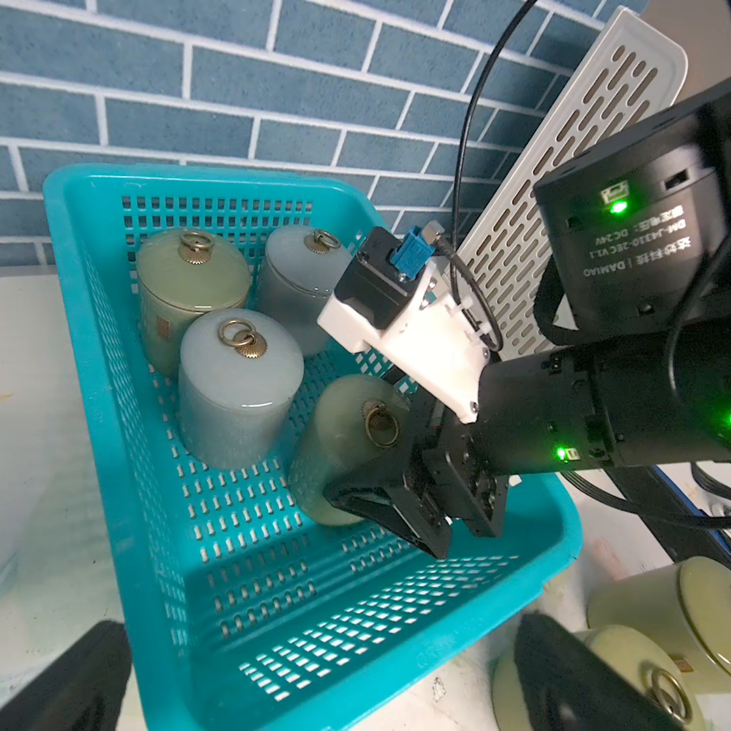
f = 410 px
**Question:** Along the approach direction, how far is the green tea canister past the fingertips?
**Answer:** 15.1cm.

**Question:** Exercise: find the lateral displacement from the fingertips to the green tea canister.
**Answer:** Right 0.4cm.

